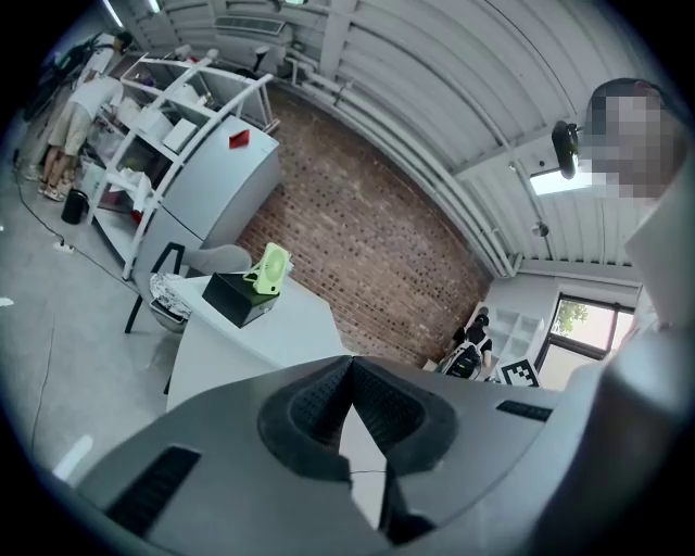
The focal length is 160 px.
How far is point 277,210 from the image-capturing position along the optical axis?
152.4 centimetres

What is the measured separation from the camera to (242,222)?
1.280 metres

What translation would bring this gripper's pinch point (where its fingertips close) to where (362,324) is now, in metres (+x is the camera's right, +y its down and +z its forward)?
(0.137, 0.512, 1.776)

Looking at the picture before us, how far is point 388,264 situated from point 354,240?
488 mm

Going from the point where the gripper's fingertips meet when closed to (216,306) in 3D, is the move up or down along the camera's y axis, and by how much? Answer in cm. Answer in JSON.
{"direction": "down", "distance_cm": 2.8}

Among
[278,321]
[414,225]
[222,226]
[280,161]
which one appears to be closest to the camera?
[278,321]

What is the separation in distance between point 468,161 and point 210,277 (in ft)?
8.255

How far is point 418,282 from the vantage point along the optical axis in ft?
6.621

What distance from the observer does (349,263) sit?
5.815 ft

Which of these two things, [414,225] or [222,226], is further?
[414,225]

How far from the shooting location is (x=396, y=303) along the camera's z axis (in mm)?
1970

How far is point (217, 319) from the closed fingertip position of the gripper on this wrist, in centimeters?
40.5

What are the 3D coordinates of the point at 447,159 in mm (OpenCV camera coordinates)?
(1220, -1463, 1606)

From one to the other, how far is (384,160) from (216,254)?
79.28 inches

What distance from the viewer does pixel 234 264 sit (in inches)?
36.85

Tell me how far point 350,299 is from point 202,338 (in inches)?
61.21

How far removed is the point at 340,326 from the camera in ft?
5.980

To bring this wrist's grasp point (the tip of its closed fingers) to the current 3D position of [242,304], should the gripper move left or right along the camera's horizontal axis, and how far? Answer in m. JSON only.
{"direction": "left", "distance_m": 0.282}

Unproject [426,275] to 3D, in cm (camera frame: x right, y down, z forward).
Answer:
(100.2, -1.3, 203.9)

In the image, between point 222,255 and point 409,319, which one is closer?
point 222,255

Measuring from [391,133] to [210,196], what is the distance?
6.017 feet

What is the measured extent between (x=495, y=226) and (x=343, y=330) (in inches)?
106.34

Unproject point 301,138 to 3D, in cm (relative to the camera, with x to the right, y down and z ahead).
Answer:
(-54.3, -154.7, 147.9)

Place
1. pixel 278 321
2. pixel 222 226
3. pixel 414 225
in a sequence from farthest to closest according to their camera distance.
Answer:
pixel 414 225, pixel 222 226, pixel 278 321

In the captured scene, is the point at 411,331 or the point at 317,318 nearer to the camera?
the point at 317,318

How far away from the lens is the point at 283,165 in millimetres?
1479

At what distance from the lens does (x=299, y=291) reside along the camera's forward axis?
1.228m
